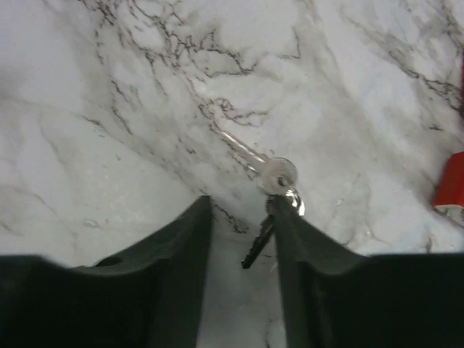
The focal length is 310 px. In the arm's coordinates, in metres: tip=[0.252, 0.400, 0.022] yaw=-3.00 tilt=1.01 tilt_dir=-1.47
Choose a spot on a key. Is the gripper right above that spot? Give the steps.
Key: at (278, 173)
Going straight down, the gripper lands at: (241, 203)
Offset right in the image ≈ 0.019 m
Offset up in the image ≈ 0.015 m
Image right, in the arm's axes = (cos(yaw), sin(yaw)) = (cos(-3.00), sin(-3.00)) = (-0.990, -0.141)
Image up, in the arm's axes = (-sin(yaw), cos(yaw)) = (0.141, -0.990)
Move = offset right × image right + offset up × image up = 0.019 × (-0.990, -0.141) + 0.015 × (0.141, -0.990) = (-0.017, -0.018) m
Target = tip + move = (0.252, 0.400) + (-0.017, -0.018) = (0.235, 0.382) m
Length of the move = √((-0.017)² + (-0.018)²) = 0.025 m
Lined up (within 0.02 m)? 0.025 ≥ 0.02, so no
